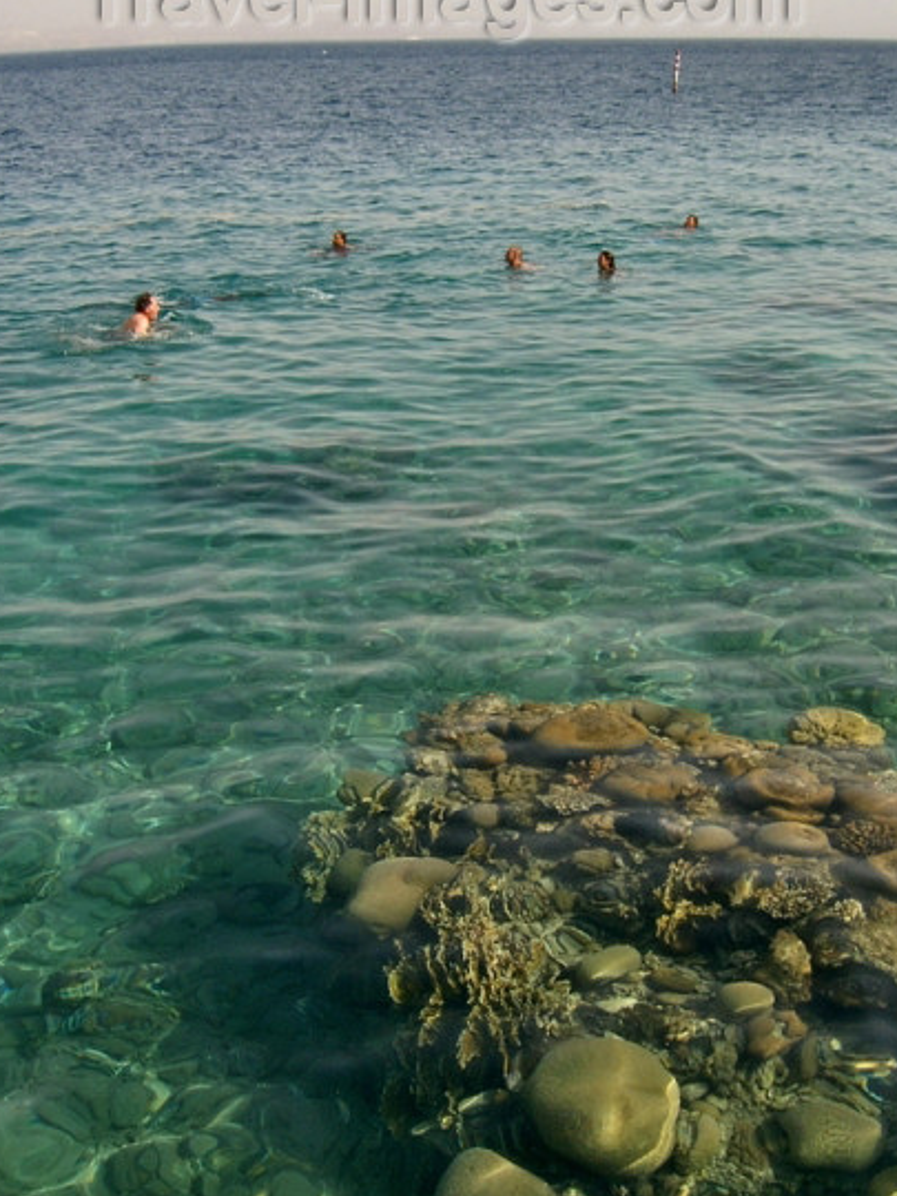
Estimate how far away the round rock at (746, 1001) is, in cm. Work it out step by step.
Edge pixels: (718, 998), (775, 998)
Physical size ≈ 31.8 cm
Size in the image = 775 - 718 = 57 px
Focal length ≈ 1150 px
Distance from the camera = focal length · physical size / size in the image = 1150 · 31.8 / 57 = 641.6 cm
